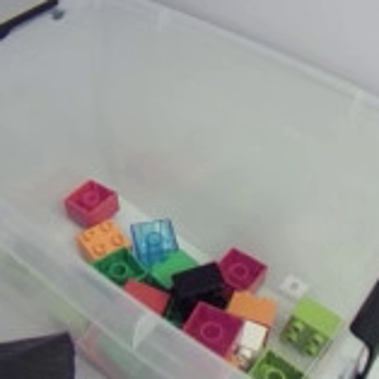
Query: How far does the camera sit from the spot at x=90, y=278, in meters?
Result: Somewhere near 0.203 meters.
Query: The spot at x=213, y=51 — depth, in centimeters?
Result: The camera is 34.2 centimeters from the spot at x=213, y=51.
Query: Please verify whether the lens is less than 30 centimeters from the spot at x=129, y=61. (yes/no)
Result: no
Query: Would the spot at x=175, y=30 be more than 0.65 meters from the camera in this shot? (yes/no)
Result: no
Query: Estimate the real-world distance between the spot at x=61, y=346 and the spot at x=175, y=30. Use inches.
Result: About 11.4 inches, straight-line.
